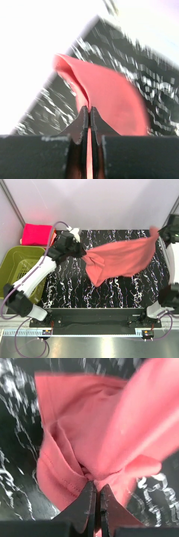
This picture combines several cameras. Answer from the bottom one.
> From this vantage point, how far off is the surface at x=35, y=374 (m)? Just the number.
0.374
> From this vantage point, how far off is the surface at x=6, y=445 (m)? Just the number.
0.347
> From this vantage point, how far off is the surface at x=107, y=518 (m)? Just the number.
0.080
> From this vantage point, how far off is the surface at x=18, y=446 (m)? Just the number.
0.353
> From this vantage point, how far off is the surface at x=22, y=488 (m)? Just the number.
0.347
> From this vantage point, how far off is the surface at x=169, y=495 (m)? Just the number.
0.440
